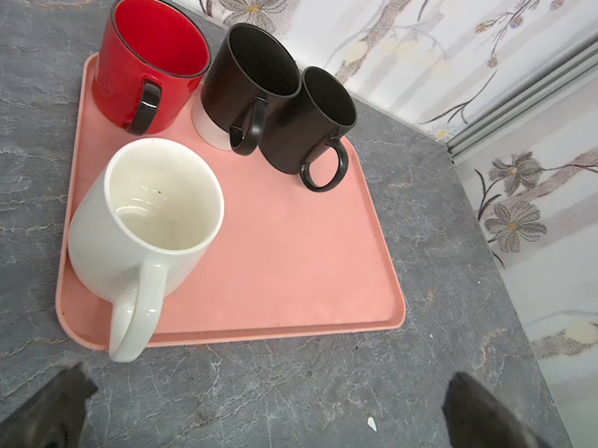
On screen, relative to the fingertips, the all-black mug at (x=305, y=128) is higher.
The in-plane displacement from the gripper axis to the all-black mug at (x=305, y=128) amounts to 5 cm to the right and 4 cm down.
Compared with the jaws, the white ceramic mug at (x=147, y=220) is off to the left.
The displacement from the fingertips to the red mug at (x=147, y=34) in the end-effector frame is 11 cm to the left, 5 cm up and 30 cm forward.
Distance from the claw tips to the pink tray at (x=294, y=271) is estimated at 29 cm.
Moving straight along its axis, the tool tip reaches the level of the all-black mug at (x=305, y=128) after 32 cm.
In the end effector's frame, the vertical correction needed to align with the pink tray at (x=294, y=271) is 16 cm down.
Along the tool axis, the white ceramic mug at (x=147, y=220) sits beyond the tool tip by 20 cm.
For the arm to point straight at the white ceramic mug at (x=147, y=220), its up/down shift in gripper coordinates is 8 cm down.
